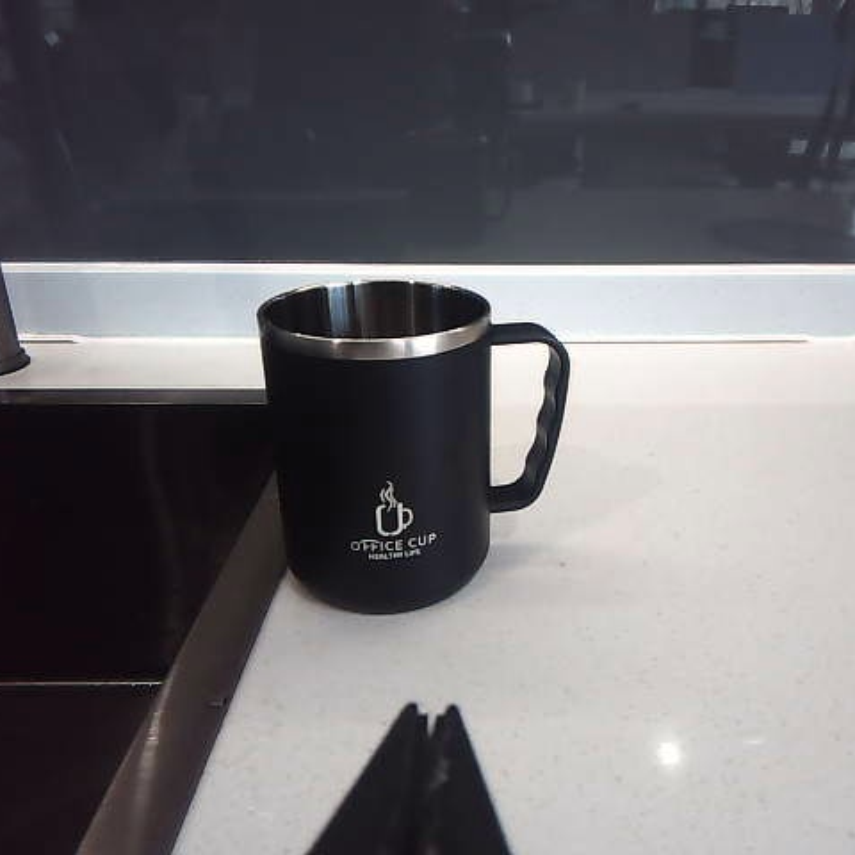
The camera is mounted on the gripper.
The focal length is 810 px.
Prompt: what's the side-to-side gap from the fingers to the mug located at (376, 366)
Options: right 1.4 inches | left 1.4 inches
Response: left 1.4 inches

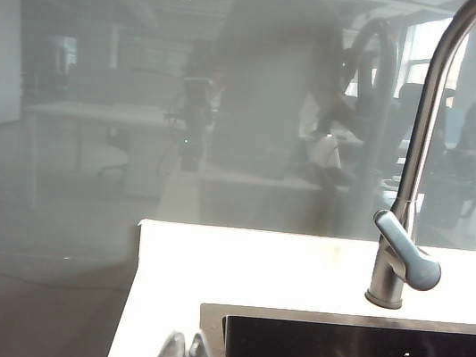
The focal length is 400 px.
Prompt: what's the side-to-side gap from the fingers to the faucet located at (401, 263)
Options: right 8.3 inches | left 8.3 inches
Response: right 8.3 inches

